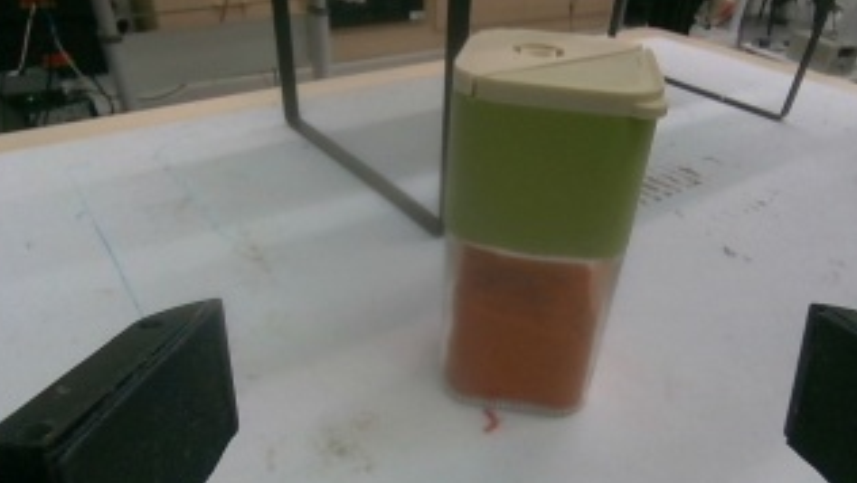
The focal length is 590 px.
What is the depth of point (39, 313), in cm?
26.2
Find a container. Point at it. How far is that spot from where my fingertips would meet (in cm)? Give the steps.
Where the fingertips would meet: at (498, 319), depth ≈ 11.4 cm
Container: at (546, 210), depth ≈ 17.5 cm
Ahead = object depth - fingertip depth = 17.5 - 11.4 = 6.1 cm
Right of the fingertips ≈ 2.0 cm
Down from the fingertips ≈ -2.8 cm
Total distance = √(ahead² + right² + down²) = √(6.1² + 2.0² + (-2.8)²) = 7.0 cm
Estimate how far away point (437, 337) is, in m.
0.26
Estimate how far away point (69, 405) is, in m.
0.06
